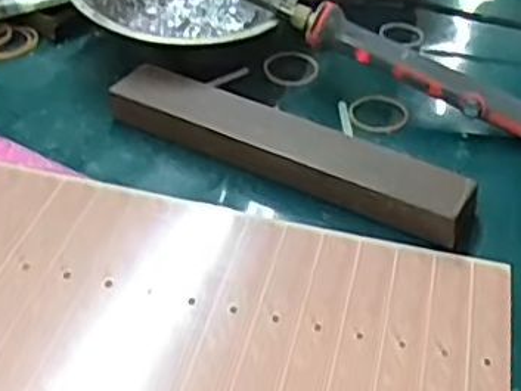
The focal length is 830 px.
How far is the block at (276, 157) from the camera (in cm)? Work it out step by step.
Opposite edges: (119, 80), (473, 220)
True span ≈ 18.9 cm
Span in pixels = √((473 - 119)² + (220 - 80)²) = 381 px
Depth = focal length · true span / span in pixels = 830 · 18.9 / 381 = 41.2 cm
